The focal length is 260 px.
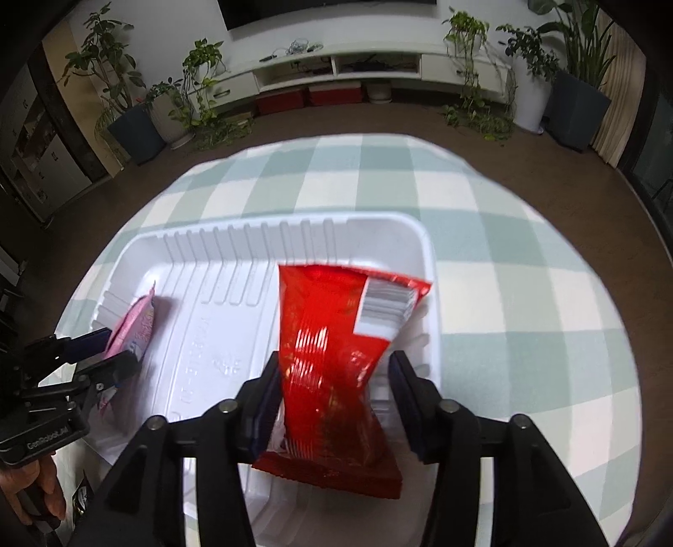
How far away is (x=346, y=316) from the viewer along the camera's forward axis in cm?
10.3

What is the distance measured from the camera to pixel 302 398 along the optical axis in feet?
0.300

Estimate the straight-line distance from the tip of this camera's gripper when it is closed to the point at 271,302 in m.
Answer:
0.068

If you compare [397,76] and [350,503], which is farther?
[397,76]

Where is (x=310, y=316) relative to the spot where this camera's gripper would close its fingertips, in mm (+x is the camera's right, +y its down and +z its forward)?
(-12, -27, -24)

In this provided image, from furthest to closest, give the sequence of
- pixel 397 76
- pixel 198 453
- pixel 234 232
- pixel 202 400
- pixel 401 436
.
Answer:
pixel 397 76 > pixel 234 232 > pixel 202 400 > pixel 401 436 > pixel 198 453

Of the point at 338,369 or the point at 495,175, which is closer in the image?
the point at 338,369

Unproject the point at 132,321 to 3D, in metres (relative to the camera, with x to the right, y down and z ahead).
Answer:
(-0.145, 0.021, 0.140)

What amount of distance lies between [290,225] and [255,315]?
0.064 meters

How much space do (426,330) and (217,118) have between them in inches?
75.09

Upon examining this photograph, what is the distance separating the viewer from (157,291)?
0.192m

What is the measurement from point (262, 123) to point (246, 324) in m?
1.692

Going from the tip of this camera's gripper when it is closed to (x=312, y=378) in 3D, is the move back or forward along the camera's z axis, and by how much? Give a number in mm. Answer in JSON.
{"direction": "back", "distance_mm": 35}

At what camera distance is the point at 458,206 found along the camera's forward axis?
0.191m

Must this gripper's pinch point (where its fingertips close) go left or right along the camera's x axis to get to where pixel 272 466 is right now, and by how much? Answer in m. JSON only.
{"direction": "left", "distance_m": 0.032}

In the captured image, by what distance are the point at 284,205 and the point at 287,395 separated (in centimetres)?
17.2

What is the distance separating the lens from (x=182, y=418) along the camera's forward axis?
13.4 centimetres

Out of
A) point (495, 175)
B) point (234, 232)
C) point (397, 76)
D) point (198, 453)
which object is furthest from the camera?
point (397, 76)

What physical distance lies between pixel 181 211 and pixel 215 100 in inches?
63.89

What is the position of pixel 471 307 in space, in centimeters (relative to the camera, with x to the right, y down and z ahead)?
(8.4, 1.0, 14.8)

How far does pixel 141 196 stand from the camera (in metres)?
1.273

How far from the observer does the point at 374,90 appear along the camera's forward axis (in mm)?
1229

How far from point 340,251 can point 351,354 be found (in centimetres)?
9.5

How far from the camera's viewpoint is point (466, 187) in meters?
0.202

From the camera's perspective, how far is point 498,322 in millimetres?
140

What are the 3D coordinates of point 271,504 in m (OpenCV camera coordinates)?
(-0.037, 0.118, 0.104)

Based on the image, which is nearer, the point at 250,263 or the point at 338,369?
the point at 338,369
